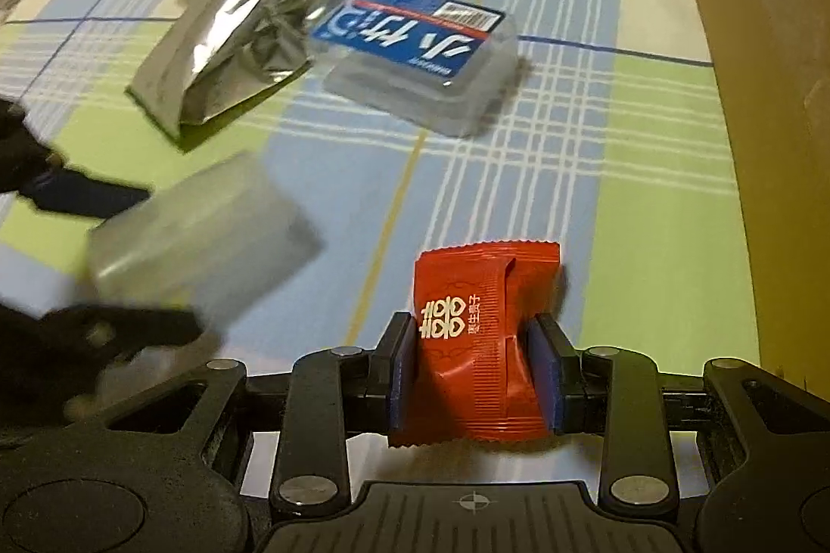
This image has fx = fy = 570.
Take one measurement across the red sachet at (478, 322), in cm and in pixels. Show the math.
Real span ≈ 5.2 cm
Endpoints: (470, 440), (484, 243)
Span in pixels = √((484 − 470)² + (440 − 243)²) = 197 px
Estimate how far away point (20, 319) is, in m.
0.107
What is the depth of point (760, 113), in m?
0.182
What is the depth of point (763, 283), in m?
0.171
